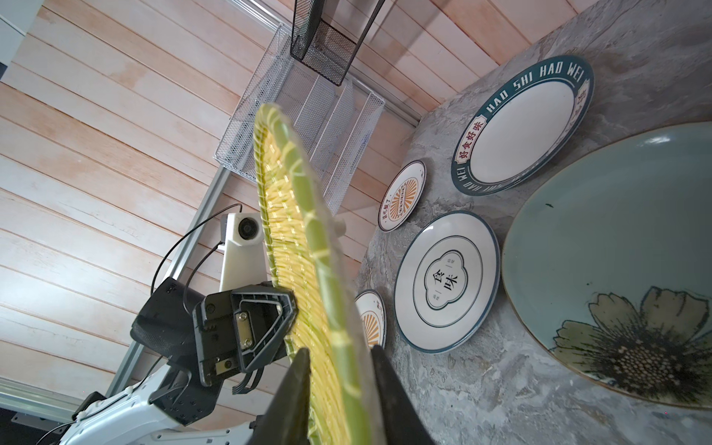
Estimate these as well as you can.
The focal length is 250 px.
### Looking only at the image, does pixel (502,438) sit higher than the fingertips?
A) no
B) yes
A) no

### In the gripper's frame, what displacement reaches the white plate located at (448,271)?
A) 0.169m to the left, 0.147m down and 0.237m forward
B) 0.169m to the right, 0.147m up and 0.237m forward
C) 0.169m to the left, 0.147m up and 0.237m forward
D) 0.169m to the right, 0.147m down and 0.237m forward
D) 0.169m to the right, 0.147m down and 0.237m forward

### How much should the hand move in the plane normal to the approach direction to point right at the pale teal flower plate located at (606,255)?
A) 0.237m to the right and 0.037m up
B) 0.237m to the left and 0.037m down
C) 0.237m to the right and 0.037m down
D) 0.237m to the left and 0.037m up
C) 0.237m to the right and 0.037m down

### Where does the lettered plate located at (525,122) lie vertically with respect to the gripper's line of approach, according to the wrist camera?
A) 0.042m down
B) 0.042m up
B) 0.042m up

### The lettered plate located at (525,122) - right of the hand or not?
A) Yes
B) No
A) Yes

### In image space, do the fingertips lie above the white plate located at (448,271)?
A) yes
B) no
B) no

